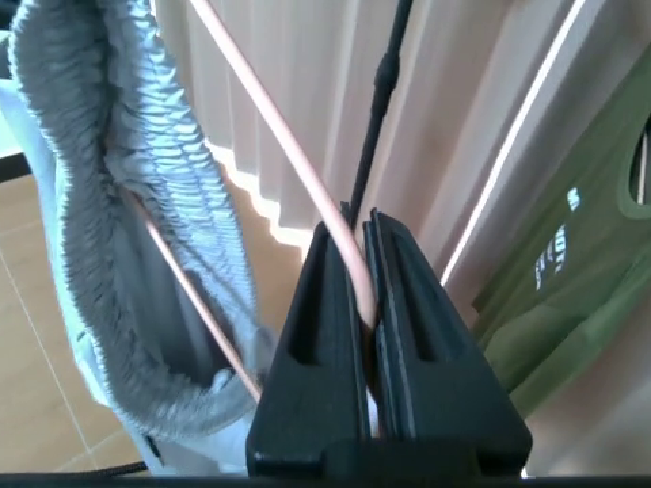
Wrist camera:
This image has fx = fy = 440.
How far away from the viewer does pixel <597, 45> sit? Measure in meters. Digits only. 0.539
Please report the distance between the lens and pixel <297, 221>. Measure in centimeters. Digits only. 139.0
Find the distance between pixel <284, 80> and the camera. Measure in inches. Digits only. 39.9
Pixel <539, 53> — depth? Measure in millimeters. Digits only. 589
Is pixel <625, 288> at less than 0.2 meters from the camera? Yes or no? No
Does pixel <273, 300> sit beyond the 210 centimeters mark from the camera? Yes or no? No
